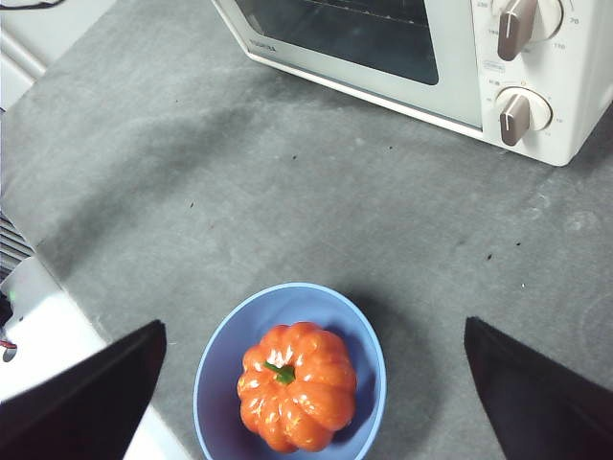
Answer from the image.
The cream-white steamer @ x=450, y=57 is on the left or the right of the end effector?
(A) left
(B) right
B
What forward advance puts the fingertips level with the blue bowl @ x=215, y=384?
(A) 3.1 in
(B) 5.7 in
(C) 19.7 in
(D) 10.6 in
B
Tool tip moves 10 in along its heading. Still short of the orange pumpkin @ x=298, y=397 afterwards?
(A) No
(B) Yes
A
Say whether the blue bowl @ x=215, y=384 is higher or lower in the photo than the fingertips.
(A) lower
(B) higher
A
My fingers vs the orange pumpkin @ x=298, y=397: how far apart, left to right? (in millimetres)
10 mm to the left.
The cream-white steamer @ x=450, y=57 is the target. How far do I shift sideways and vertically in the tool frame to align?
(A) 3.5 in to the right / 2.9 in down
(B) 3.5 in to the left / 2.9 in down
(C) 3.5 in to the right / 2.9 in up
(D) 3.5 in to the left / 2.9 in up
C
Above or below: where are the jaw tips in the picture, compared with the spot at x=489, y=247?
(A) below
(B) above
A
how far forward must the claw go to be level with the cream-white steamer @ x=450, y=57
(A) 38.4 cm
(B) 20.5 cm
B
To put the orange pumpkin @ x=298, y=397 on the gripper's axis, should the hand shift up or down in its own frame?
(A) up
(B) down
B
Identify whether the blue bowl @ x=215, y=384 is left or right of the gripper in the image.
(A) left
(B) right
A
